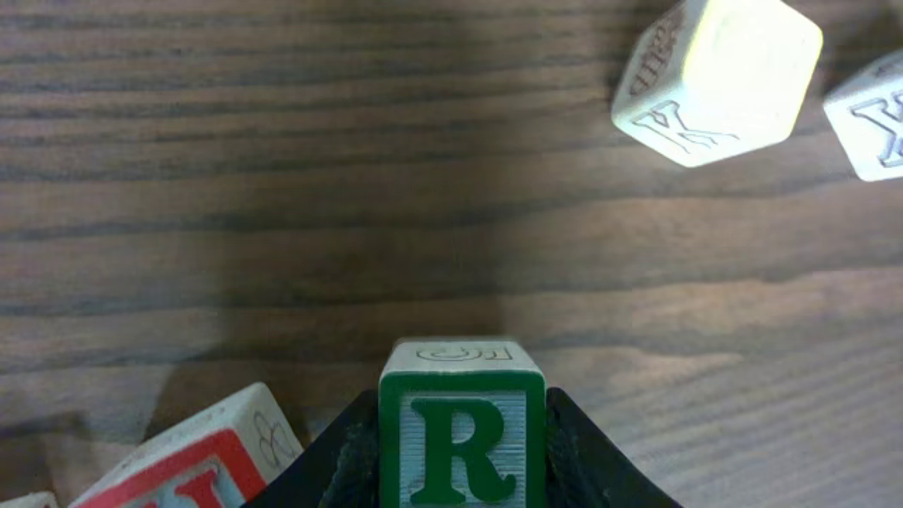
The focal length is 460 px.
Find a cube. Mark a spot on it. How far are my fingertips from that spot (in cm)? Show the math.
Where the fingertips would meet: pixel (450, 416), depth ~ 9.5 cm
Cube: pixel (710, 93), depth ~ 9.9 cm
Ahead = object depth - fingertip depth = 9.9 - 9.5 = 0.4 cm
Right of the fingertips ~ 5.7 cm
Down from the fingertips ~ -6.9 cm
Total distance = sqrt(ahead**2 + right**2 + down**2) = sqrt(0.4**2 + 5.7**2 + (-6.9)**2) = 9.0 cm
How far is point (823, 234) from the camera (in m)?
0.142
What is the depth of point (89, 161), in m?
0.099
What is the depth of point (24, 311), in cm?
9.6
